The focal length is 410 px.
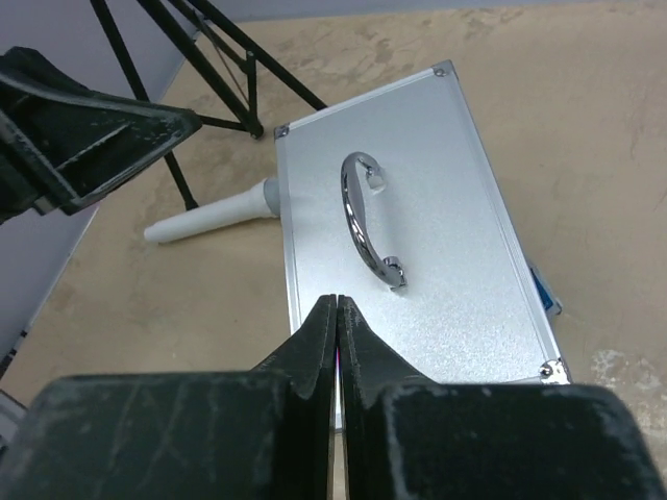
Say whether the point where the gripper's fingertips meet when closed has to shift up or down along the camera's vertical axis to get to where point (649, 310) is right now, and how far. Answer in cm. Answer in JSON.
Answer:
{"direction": "down", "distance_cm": 2.8}

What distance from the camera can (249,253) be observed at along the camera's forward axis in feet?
1.696

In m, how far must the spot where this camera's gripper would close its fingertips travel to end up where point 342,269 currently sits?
0.129

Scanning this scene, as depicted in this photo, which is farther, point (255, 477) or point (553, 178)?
point (553, 178)

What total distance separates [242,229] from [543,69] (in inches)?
16.16

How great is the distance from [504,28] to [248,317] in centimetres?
47.7

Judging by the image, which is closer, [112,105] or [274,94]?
[112,105]

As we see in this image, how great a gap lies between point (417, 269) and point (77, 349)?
1.728 ft

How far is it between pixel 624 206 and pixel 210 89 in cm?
62.1

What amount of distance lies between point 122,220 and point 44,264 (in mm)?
163

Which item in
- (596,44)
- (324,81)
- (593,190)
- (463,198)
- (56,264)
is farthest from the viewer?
(56,264)

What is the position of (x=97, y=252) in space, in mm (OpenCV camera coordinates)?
(-377, -6, 627)

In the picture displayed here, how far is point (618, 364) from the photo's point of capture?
0.334 meters

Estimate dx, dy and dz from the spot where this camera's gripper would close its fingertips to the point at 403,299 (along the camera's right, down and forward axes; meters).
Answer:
(0.040, 0.009, 0.105)

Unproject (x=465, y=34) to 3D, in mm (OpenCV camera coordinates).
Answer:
(161, -289, 530)

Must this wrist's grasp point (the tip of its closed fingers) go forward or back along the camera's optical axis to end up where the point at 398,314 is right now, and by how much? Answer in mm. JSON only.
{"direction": "forward", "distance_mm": 103}

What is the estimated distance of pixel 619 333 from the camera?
34.2 centimetres

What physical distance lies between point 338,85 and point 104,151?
1.306ft

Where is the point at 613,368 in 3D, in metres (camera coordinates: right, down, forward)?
(0.224, 0.092, 0.334)

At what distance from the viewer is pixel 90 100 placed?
237mm

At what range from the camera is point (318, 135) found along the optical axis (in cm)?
33.4

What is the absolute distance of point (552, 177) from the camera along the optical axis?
41.4 centimetres

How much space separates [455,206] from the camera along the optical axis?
26.7 cm

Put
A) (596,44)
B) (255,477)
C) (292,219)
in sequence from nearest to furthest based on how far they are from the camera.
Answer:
(255,477), (292,219), (596,44)

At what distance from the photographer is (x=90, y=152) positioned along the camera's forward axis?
0.797 feet

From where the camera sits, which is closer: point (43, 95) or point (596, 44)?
point (43, 95)

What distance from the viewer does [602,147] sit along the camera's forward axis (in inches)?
16.05
